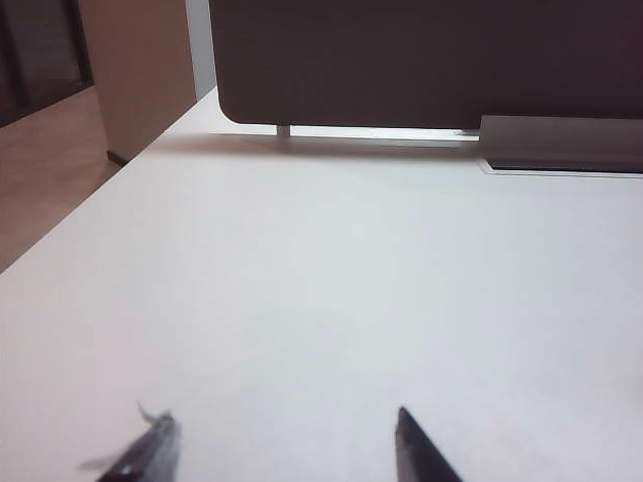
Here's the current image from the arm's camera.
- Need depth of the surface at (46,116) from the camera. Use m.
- Somewhere near 3.542 m.
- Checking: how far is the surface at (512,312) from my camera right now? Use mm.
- It's about 376 mm away.
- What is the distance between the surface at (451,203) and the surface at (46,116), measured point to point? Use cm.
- Around 381.3 cm, point to point.
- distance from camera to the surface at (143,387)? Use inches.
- That's 12.0 in.
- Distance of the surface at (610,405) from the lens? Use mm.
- 292 mm from the camera.
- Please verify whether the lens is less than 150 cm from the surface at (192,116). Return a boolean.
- true
